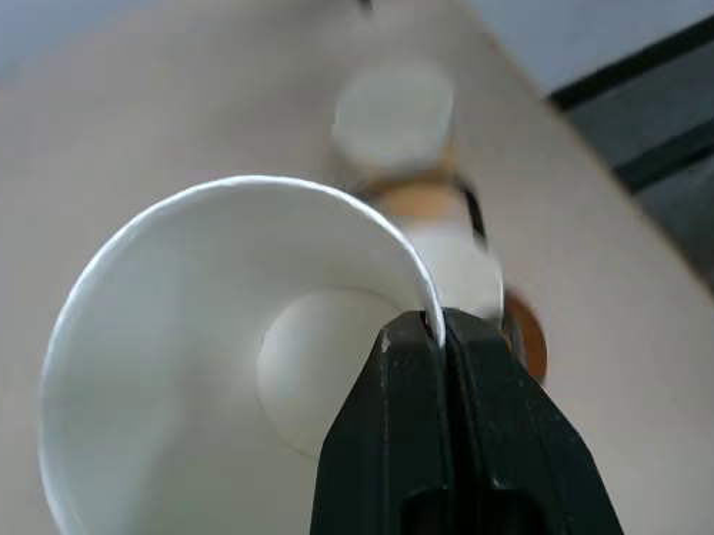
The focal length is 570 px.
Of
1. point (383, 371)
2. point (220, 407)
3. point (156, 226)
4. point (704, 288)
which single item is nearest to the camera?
point (383, 371)

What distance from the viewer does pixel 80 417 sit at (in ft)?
0.326

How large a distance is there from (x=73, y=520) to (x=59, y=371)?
2.5cm

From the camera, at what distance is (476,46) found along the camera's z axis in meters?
0.443

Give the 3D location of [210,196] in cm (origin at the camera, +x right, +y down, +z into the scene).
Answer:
(-2.4, -1.2, 9.5)

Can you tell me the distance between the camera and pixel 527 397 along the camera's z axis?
0.221 ft

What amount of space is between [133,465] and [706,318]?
30.7cm

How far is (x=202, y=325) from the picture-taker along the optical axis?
13.3cm

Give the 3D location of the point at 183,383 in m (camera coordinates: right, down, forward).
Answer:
(-0.040, 0.027, 0.131)

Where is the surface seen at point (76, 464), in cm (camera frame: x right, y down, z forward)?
(-4.8, 3.4, 9.6)

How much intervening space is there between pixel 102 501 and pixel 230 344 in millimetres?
56

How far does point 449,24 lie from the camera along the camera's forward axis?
0.461 m

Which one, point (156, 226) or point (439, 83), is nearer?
point (156, 226)

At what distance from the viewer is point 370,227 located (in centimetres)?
9.1

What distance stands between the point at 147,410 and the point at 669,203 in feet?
1.670

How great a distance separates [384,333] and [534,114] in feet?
1.187

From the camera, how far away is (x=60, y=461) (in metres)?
0.094

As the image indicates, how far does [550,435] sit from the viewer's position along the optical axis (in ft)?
0.206

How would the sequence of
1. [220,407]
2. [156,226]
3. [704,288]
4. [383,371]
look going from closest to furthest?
1. [383,371]
2. [156,226]
3. [220,407]
4. [704,288]

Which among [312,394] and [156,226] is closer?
[156,226]

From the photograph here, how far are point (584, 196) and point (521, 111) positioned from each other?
84 mm

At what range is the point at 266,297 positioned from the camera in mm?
146

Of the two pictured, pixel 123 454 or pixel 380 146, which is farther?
pixel 380 146
